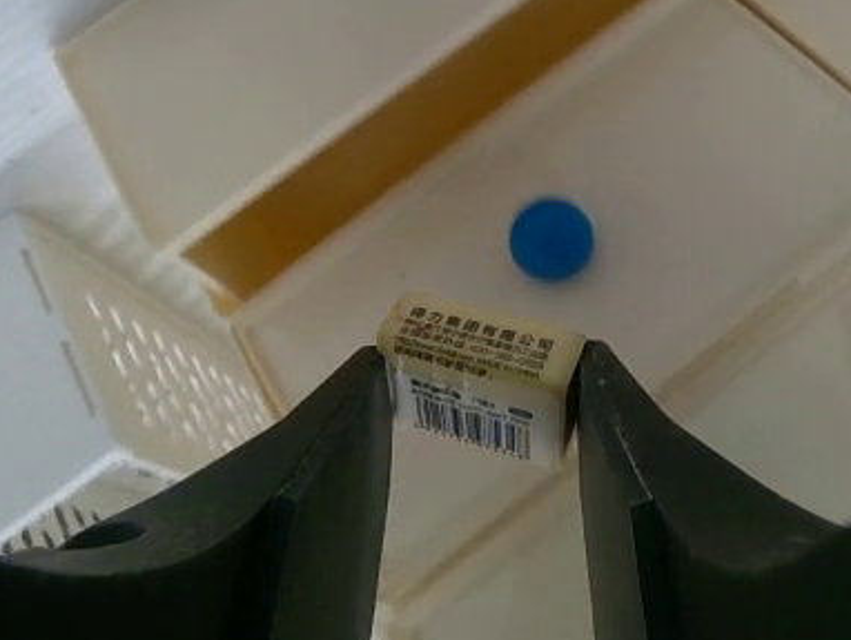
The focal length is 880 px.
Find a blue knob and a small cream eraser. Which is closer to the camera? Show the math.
Blue knob: pixel (549, 237), depth ≈ 19.6 cm
Small cream eraser: pixel (480, 375), depth ≈ 13.2 cm
Depths: 13.2 < 19.6
Closer: small cream eraser
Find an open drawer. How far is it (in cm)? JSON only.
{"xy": [382, 23], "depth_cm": 20.4}
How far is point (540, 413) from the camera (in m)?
0.133
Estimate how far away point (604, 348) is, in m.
0.142
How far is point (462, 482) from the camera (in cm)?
18.8
